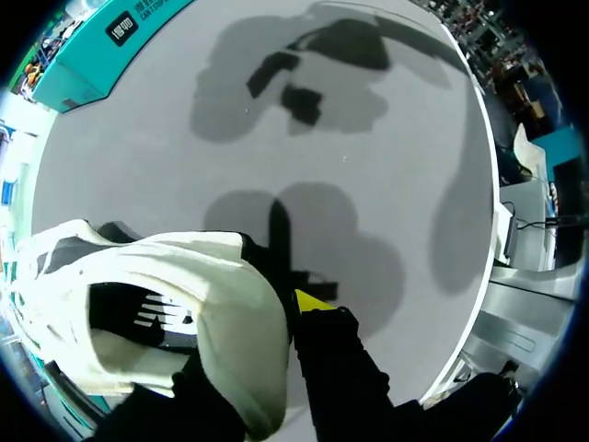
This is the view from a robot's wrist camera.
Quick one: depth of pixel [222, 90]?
15.7cm
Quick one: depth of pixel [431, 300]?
15.6cm
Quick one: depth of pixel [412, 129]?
16.0cm
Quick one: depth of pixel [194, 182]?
15.5cm
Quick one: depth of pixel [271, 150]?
15.6cm
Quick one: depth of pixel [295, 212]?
15.5cm
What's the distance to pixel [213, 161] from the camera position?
15.5cm
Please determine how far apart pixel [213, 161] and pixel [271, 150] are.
5.2cm
